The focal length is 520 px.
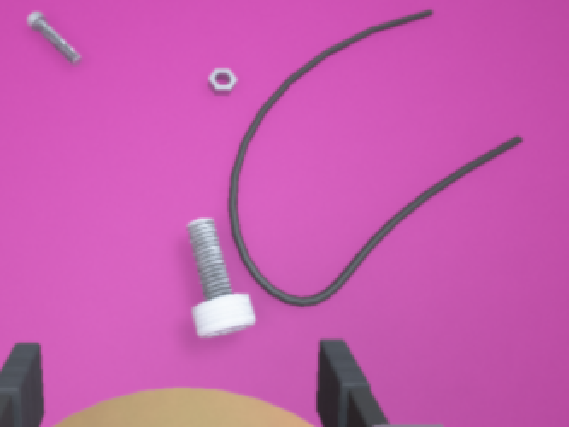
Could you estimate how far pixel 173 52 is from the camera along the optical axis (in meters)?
0.342

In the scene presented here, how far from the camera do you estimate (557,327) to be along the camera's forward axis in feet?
1.110

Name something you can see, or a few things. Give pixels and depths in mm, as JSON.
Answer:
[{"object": "nut", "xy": [221, 76], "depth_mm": 339}, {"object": "bolt", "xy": [216, 286], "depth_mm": 271}]

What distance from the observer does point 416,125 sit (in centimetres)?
36.8

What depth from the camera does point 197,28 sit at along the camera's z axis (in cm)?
35.4

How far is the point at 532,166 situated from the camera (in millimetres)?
378

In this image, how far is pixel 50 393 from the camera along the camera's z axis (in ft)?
0.828
